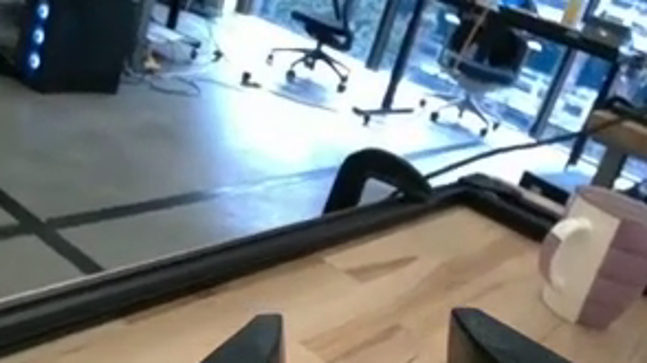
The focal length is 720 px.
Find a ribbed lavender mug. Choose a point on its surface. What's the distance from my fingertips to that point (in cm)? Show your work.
Where the fingertips would meet: pixel (364, 343), depth ≈ 11.0 cm
Ribbed lavender mug: pixel (610, 240), depth ≈ 56.0 cm
Forward = object depth − fingertip depth = 56.0 − 11.0 = 45.0 cm
Right of the fingertips ≈ 23.6 cm
Down from the fingertips ≈ -0.2 cm
Total distance = √(forward² + right² + down²) = √(45.0² + 23.6² + (-0.2)²) = 50.8 cm
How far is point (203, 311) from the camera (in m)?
0.450
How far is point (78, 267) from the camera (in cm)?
196.7
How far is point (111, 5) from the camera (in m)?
3.133
